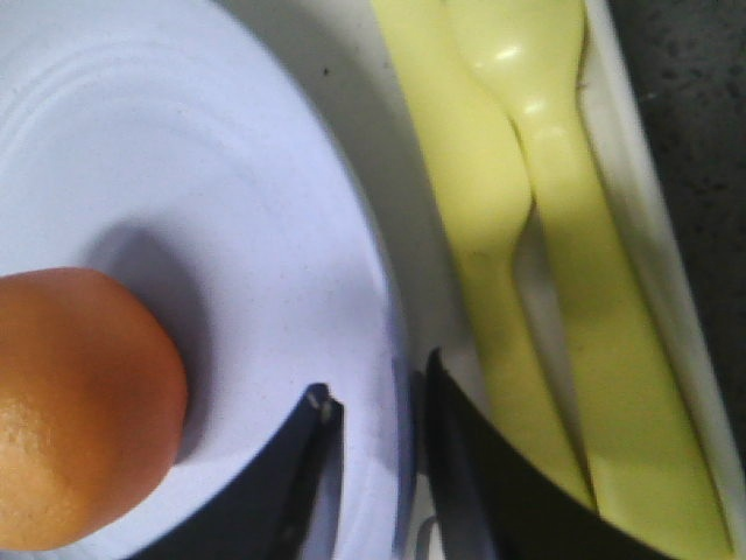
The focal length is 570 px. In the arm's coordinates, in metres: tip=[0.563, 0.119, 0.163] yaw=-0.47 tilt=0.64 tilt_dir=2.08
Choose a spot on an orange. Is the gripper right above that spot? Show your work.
Orange: at (94, 382)
Where the gripper would land: (391, 420)
Error right in the picture ~ -0.064 m
Error up in the picture ~ 0.007 m
Picture right, in the arm's axes = (cos(yaw), sin(yaw)) = (cos(-0.47), sin(-0.47)) = (0.892, -0.453)
Picture up, in the arm's axes = (-sin(yaw), cos(yaw)) = (0.453, 0.892)
Move = error right * picture right + error up * picture up = -0.064 * (0.892, -0.453) + 0.007 * (0.453, 0.892) = (-0.054, 0.035) m
Target = tip + move = (0.563, 0.119) + (-0.054, 0.035) = (0.509, 0.154) m
Distance to move = sqrt((-0.054)**2 + 0.035**2) = 0.064 m
Lined up (within 0.02 m)? 0.064 >= 0.02, so no
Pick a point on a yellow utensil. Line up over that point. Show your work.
Yellow utensil: at (521, 46)
Where the gripper would land: (391, 420)
Error right in the picture ~ 0.024 m
Error up in the picture ~ 0.076 m
Picture right, in the arm's axes = (cos(yaw), sin(yaw)) = (cos(-0.47), sin(-0.47)) = (0.892, -0.453)
Picture up, in the arm's axes = (-sin(yaw), cos(yaw)) = (0.453, 0.892)
Move = error right * picture right + error up * picture up = 0.024 * (0.892, -0.453) + 0.076 * (0.453, 0.892) = (0.056, 0.057) m
Target = tip + move = (0.563, 0.119) + (0.056, 0.057) = (0.619, 0.176) m
Distance to move = sqrt(0.056**2 + 0.057**2) = 0.080 m
Lined up already (within 0.02 m)? 0.080 >= 0.02, so no
